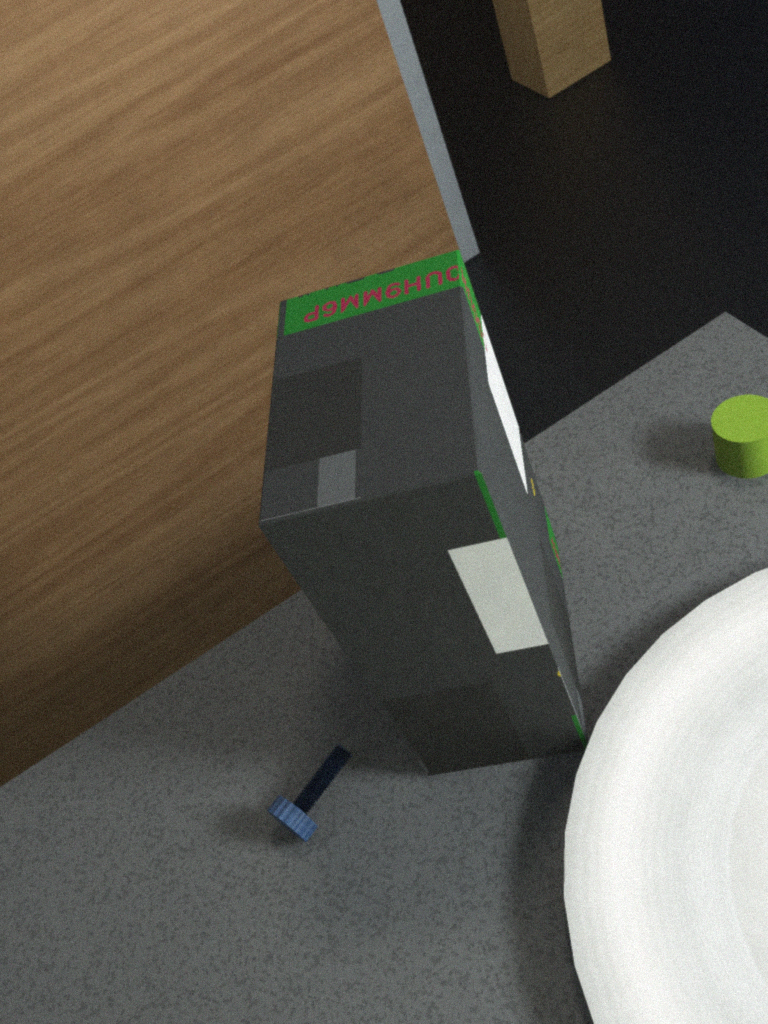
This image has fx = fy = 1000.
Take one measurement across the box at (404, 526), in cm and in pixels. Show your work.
Physical size ≈ 18.4 cm
Edges: (325, 288), (485, 766)
Size in the image = √((485 - 325)² + (766 - 288)²) = 504 px
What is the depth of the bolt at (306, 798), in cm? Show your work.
Physical size ≈ 3.7 cm
Edges: (285, 827), (344, 748)
Size in the image = √((344 - 285)² + (827 - 748)²) = 99 px
Depth = focal length · physical size / size in the image = 1000 · 3.7 / 99 = 37.4 cm
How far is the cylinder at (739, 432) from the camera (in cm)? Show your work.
Physical size ≈ 3.4 cm
Edges: (739, 395), (739, 477)
Size in the image = 477 - 395 = 82 px
Depth = focal length · physical size / size in the image = 1000 · 3.4 / 82 = 41.5 cm
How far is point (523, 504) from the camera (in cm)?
33.4
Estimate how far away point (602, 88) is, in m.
1.94
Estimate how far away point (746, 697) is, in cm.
35.2
